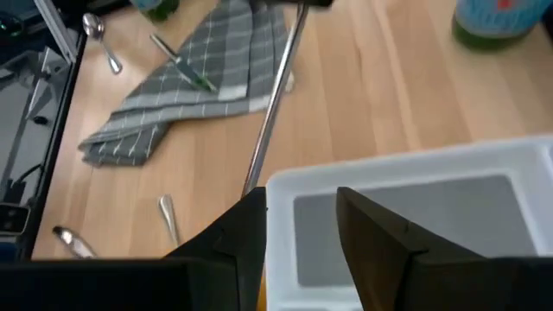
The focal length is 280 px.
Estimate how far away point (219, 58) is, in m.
0.422
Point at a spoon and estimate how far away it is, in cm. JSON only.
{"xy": [92, 25], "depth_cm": 56.3}
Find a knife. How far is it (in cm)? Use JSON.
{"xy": [193, 78], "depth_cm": 42.0}
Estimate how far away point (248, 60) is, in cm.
40.8
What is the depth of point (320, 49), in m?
0.386
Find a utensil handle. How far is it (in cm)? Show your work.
Location: (166, 201)
Edges: (164, 195), (173, 240)
Apparent size = √((173 - 164)² + (240 - 195)²) = 46 px
True size ≈ 6.2 cm
Distance = focal length · true size / apparent size = 280 · 6.2 / 46 = 37.7 cm
